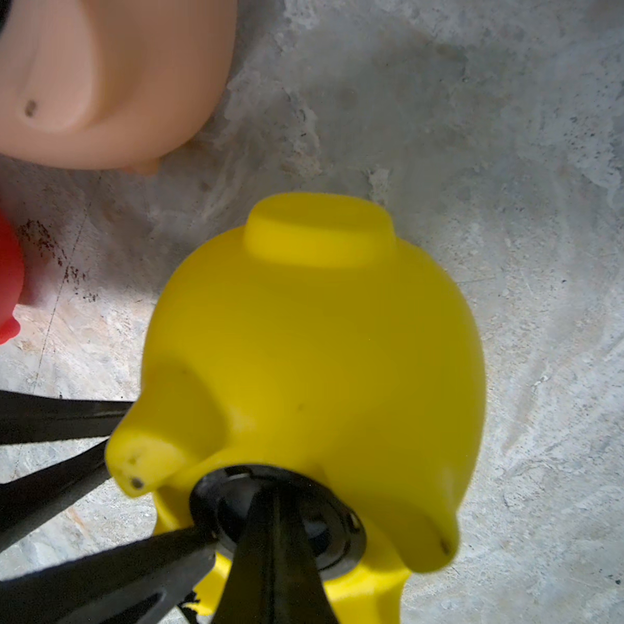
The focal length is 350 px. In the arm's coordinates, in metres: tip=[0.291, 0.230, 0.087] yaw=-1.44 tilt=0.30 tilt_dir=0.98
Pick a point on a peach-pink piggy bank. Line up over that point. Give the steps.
Peach-pink piggy bank: at (61, 81)
Where the gripper would land: (307, 370)
Gap right in the picture ≈ -0.043 m
Gap up in the picture ≈ 0.097 m
Picture right, in the arm's axes = (cos(yaw), sin(yaw)) = (cos(-1.44), sin(-1.44)) = (0.130, -0.991)
Picture up, in the arm's axes = (-sin(yaw), cos(yaw)) = (0.991, 0.130)
Move = gap right * picture right + gap up * picture up = -0.043 * (0.130, -0.991) + 0.097 * (0.991, 0.130) = (0.091, 0.055) m
New position = tip + move = (0.291, 0.230) + (0.091, 0.055) = (0.382, 0.285) m
Distance to move = sqrt(0.091^2 + 0.055^2) = 0.106 m
Lined up to begin with (within 0.02 m)? 0.106 >= 0.02, so no
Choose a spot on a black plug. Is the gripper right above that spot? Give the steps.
Black plug: at (334, 534)
Where the gripper would land: (307, 370)
Gap right in the picture ≈ 0.018 m
Gap up in the picture ≈ 0.003 m
Picture right, in the arm's axes = (cos(yaw), sin(yaw)) = (cos(-1.44), sin(-1.44)) = (0.130, -0.991)
Picture up, in the arm's axes = (-sin(yaw), cos(yaw)) = (0.991, 0.130)
Move = gap right * picture right + gap up * picture up = 0.018 * (0.130, -0.991) + 0.003 * (0.991, 0.130) = (0.005, -0.017) m
New position = tip + move = (0.291, 0.230) + (0.005, -0.017) = (0.296, 0.213) m
Distance to move = sqrt(0.005^2 + (-0.017)^2) = 0.018 m
Lined up (within 0.02 m)? 0.018 < 0.02, so yes
